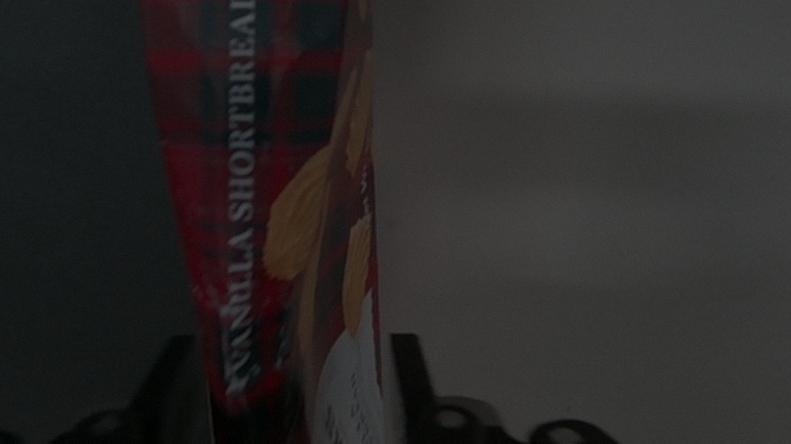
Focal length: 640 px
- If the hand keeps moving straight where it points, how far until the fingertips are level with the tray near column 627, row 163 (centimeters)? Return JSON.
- {"value_cm": 6.0}
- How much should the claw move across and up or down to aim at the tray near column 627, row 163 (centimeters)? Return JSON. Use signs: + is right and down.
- {"right_cm": 11.2, "down_cm": -4.0}
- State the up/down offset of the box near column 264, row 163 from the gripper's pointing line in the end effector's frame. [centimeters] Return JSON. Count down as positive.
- {"down_cm": -6.0}
